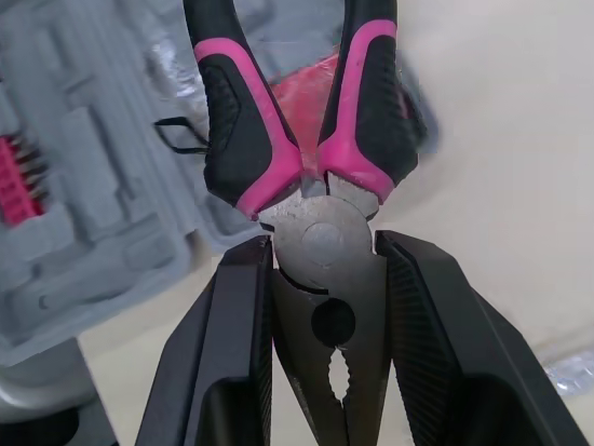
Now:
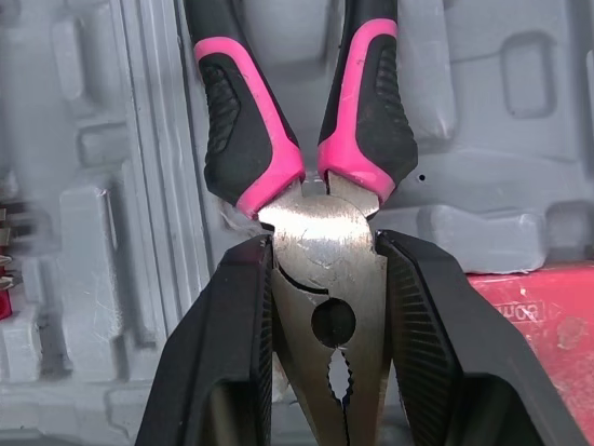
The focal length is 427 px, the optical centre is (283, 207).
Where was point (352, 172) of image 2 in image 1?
moved
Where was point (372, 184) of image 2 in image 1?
moved
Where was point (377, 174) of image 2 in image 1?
moved
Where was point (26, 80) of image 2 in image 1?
[24, 74]
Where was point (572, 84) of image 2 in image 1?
out of view
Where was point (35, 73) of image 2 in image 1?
[29, 68]
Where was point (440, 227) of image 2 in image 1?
[277, 58]
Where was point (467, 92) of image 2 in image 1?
out of view
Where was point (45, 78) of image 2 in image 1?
[36, 68]
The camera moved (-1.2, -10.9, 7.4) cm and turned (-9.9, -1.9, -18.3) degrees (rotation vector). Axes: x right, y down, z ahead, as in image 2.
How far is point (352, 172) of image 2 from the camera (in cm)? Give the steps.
In image 1: it moved, so can't triangulate
Estimated depth ≈ 8.9 cm
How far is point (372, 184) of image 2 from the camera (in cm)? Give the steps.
In image 1: it moved, so can't triangulate
Estimated depth ≈ 8.9 cm
